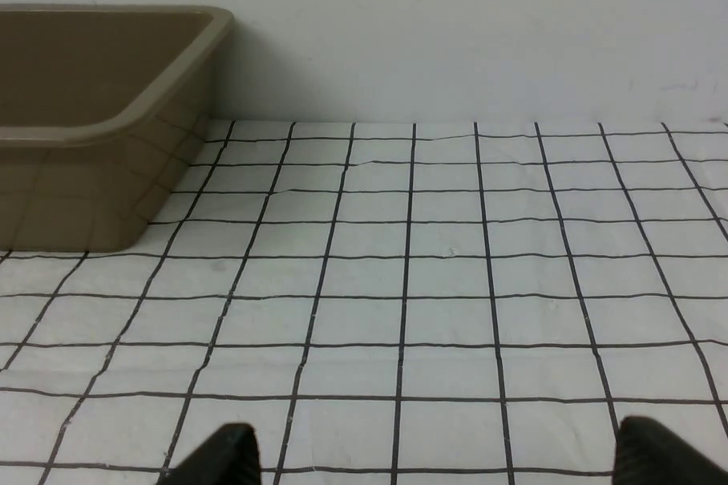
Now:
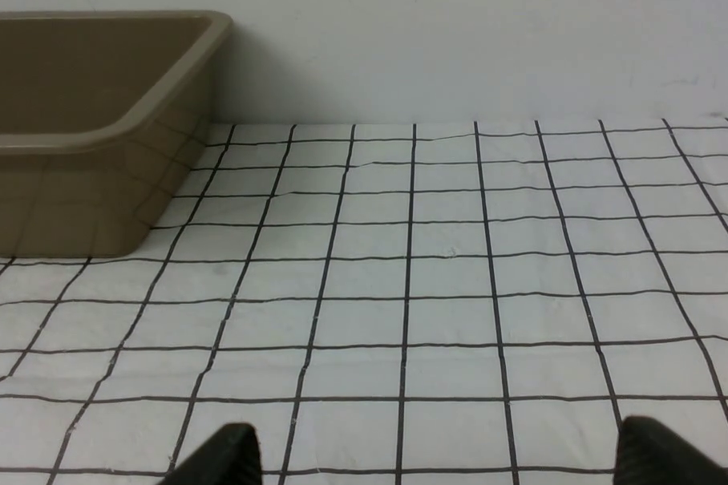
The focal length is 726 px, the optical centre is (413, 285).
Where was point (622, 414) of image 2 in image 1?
[619, 417]
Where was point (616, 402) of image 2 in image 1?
[612, 405]
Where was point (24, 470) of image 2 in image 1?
[18, 464]
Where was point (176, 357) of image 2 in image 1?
[173, 352]
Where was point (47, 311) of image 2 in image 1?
[43, 305]
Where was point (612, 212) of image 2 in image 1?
[610, 215]
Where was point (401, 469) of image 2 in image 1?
[397, 468]
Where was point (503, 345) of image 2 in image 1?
[501, 346]
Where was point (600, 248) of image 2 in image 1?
[598, 250]
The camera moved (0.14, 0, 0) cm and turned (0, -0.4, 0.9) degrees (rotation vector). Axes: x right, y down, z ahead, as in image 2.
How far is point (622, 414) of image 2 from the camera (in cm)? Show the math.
Match in image 1: (619, 417)
Lens distortion: small
Corrected for the turn = (619, 417) rotated by (0, 0.4, -0.9) degrees = (627, 414)
Disparity in x = 627 − 622 = 5 px, too small to triangulate
Depth by eye ≈ 31.7 cm
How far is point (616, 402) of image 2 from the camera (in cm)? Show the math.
Match in image 1: (612, 405)
Lens distortion: small
Corrected for the turn = (612, 405) rotated by (0, 0.4, -0.9) degrees = (619, 402)
Disparity in x = 619 − 616 = 3 px, too small to triangulate
Depth by eye ≈ 32.3 cm
